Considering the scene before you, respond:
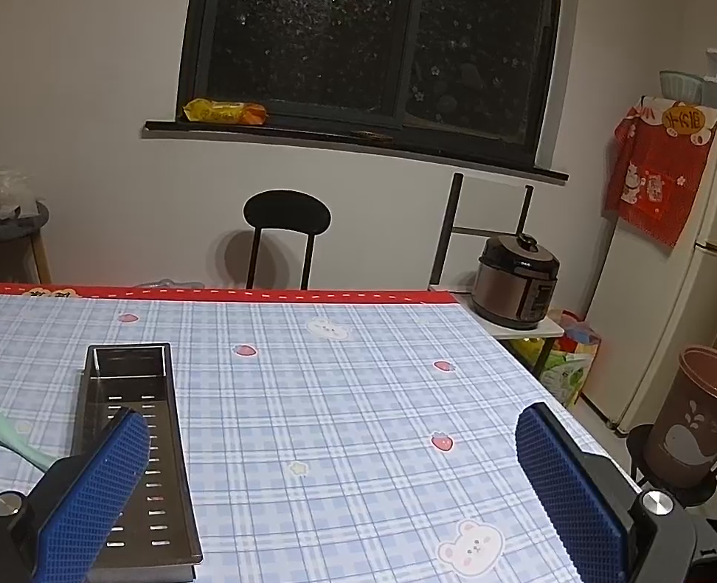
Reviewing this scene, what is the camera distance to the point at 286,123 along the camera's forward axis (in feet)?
4.51

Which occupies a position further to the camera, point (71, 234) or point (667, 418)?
point (71, 234)

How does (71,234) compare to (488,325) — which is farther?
(488,325)

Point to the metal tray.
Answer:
(167,477)

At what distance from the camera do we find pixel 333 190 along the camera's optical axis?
1456mm

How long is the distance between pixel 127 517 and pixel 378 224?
1.34m

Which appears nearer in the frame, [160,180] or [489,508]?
[489,508]

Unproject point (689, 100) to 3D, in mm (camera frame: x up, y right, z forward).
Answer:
(727, 1316, 1315)

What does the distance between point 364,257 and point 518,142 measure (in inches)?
32.90

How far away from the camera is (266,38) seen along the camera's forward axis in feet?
4.20

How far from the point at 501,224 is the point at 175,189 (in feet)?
3.96

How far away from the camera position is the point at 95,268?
129.7 cm

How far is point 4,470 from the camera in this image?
0.30 meters

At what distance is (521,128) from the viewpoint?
5.690ft

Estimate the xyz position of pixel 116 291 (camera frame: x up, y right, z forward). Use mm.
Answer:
(-2, -380, 646)

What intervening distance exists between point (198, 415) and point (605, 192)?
197.0cm

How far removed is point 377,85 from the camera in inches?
57.69

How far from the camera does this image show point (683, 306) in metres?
1.38

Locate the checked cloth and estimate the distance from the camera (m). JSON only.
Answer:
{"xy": [369, 452], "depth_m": 0.444}
